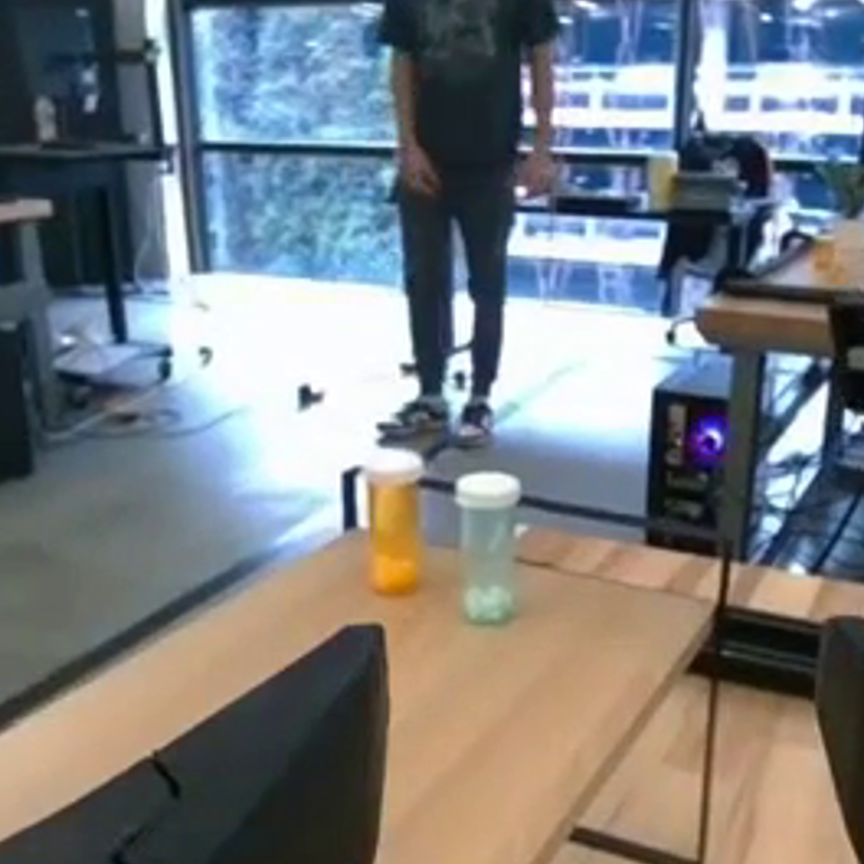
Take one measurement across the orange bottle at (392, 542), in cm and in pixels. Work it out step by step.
True size ≈ 6.6 cm
Opposite edges: (392, 450), (392, 594)
Apparent size = 594 - 450 = 144 px
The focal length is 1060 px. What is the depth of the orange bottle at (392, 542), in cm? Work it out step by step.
Depth = focal length · true size / apparent size = 1060 · 6.6 / 144 = 48.6 cm
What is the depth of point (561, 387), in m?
4.323
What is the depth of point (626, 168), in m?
4.375
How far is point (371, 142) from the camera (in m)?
4.754
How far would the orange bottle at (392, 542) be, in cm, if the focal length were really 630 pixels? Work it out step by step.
Depth = focal length · true size / apparent size = 630 · 6.6 / 144 = 28.9 cm
